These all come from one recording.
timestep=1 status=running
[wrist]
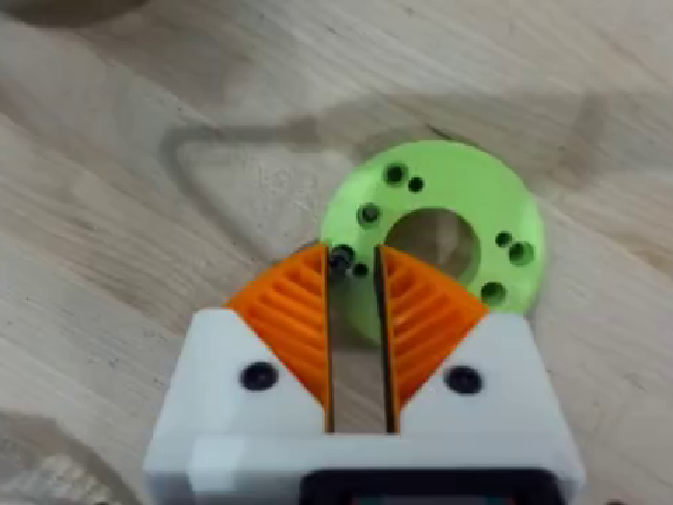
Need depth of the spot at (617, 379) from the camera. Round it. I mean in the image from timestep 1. 22 cm
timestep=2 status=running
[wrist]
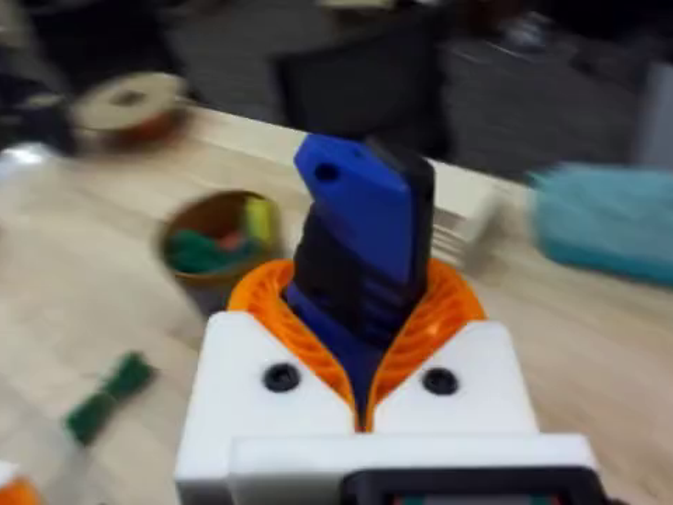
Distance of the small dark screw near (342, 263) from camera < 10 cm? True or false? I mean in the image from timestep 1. false
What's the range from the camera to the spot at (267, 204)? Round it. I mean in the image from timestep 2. 59 cm
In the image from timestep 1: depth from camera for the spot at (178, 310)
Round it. 23 cm
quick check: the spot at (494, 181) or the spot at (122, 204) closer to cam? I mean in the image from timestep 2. the spot at (494, 181)
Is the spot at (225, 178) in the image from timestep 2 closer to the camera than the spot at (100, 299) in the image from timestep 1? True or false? false
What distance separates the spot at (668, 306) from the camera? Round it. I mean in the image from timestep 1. 22 cm
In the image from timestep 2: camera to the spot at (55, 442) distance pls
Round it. 52 cm
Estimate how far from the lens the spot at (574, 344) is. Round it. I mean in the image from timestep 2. 51 cm
